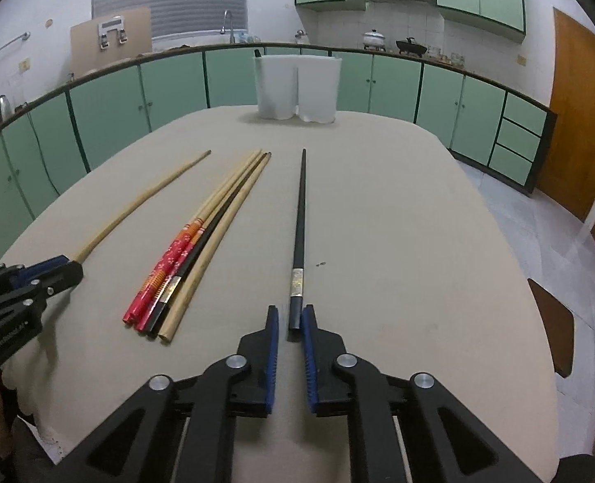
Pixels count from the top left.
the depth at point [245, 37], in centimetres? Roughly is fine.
176
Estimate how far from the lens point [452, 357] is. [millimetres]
109
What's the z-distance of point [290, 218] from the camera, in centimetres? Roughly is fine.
20
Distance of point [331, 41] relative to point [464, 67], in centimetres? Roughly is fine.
164
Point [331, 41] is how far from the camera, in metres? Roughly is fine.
2.31
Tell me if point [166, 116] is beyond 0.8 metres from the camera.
yes
